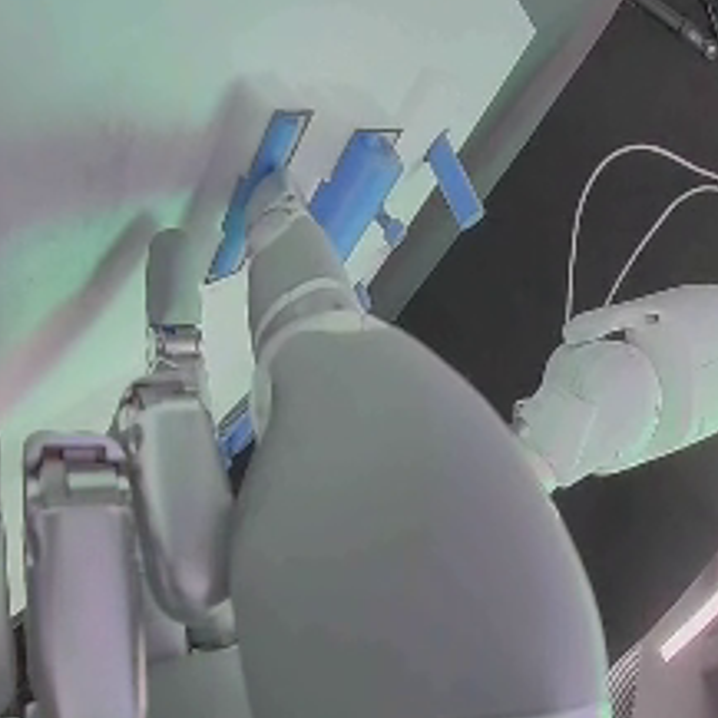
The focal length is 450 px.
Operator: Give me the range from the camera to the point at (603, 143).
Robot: 0.650 meters
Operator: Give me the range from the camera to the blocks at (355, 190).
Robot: 0.148 meters
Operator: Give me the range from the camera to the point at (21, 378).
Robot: 0.106 meters
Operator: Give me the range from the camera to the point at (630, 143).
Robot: 0.633 meters
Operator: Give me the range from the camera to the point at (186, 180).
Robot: 0.116 meters
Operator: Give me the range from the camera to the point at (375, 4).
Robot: 0.131 meters
